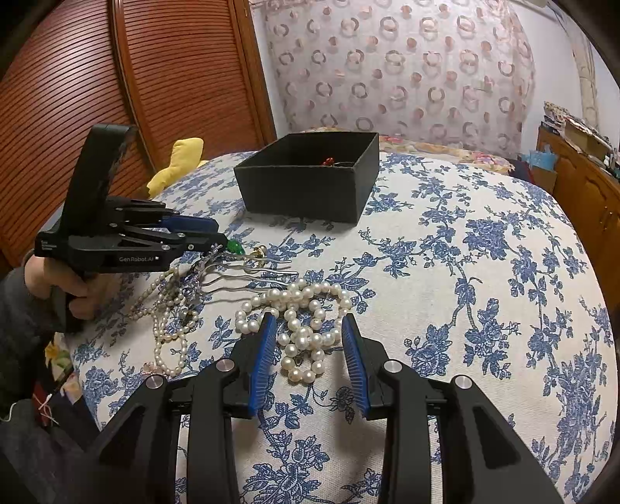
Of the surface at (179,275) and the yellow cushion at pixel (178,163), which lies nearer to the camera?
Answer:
The surface at (179,275).
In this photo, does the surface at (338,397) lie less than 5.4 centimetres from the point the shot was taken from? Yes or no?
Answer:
No.
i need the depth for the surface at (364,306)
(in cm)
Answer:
Approx. 15.4 centimetres.
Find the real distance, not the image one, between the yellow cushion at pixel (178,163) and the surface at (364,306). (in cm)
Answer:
Approx. 70.1 centimetres.
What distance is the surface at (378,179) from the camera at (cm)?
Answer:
Approx. 28.1 centimetres.
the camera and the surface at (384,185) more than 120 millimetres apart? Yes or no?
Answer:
Yes.
